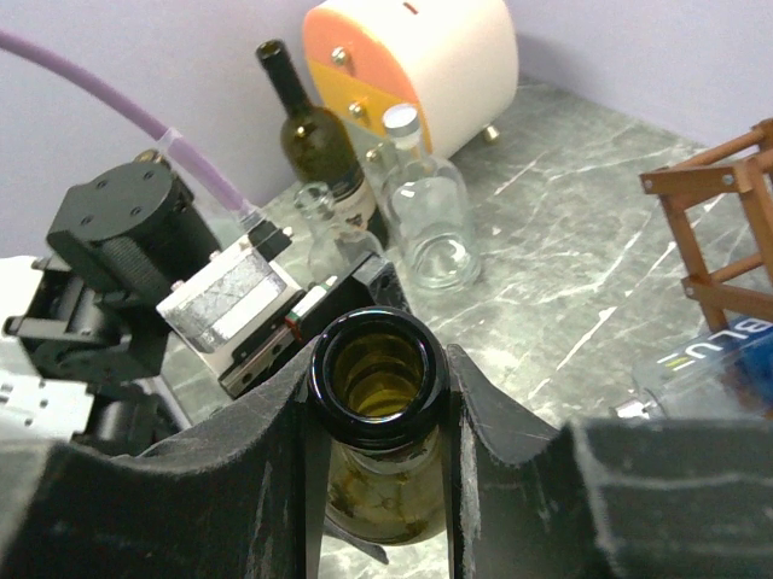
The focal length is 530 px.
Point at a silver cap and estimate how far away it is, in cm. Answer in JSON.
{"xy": [402, 126], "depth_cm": 47.1}
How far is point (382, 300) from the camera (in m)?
0.282
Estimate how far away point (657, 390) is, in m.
0.420
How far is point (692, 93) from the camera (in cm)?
64.8
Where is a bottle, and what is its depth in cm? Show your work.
Location: (313, 135)
Edge pixels: (289, 160), (346, 134)
Span in pixels = √((346 - 289)² + (160 - 134)²) = 63 px
Physical span ≈ 6.8 cm
Depth = focal length × physical span / span in pixels = 530 × 6.8 / 63 = 57.2 cm
